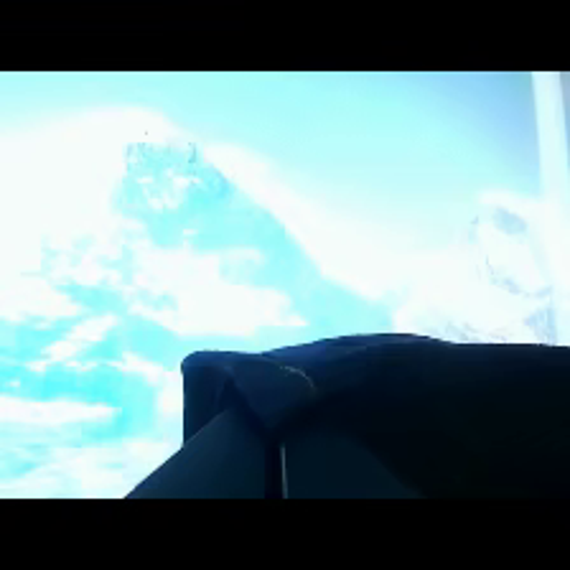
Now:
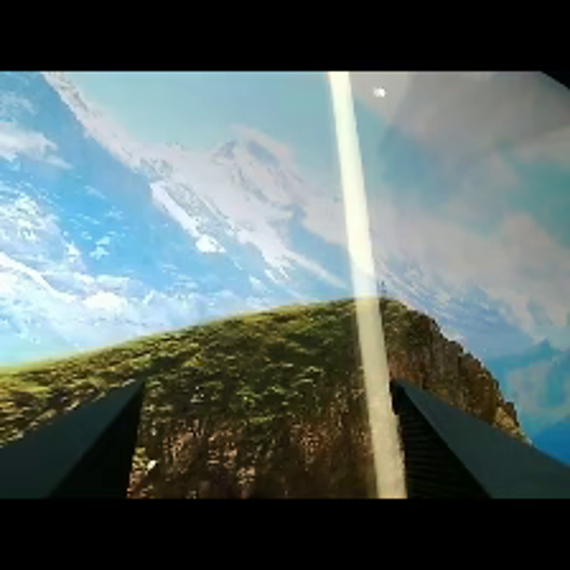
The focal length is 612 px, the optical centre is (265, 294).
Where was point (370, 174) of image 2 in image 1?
out of view
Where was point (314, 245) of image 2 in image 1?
out of view
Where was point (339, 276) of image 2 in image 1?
out of view
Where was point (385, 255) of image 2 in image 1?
out of view
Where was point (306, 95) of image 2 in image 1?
out of view
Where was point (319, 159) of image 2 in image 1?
out of view
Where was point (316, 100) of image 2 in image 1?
out of view
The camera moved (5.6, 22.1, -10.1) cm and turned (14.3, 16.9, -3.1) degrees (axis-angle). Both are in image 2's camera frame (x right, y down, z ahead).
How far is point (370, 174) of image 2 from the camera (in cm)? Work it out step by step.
In image 1: out of view, so can't triangulate
Depth: about 62.7 cm
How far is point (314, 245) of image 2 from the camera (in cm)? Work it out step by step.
In image 1: out of view, so can't triangulate
Depth: about 54.8 cm
